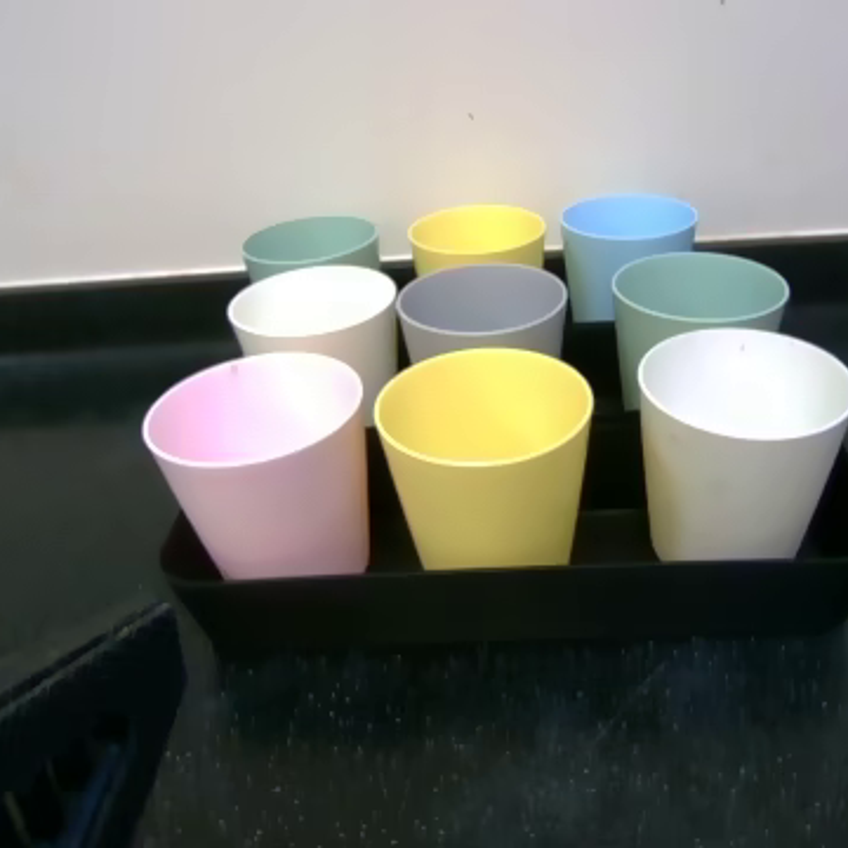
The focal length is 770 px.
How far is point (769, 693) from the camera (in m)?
0.260
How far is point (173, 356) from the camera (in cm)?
50.1
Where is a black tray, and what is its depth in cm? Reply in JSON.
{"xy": [623, 597], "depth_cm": 26.9}
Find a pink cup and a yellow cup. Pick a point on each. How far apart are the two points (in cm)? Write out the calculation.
Pink cup: at (255, 425), depth ≈ 28.8 cm
Yellow cup: at (486, 408), depth ≈ 29.5 cm
Difference in the image plane ≈ 8.7 cm
Depth difference = 29.5 - 28.8 = 0.7 cm
Total distance = √(difference in the image plane² + depth difference²) = √(8.7² + 0.7²) = 8.7 cm
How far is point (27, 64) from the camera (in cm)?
43.6
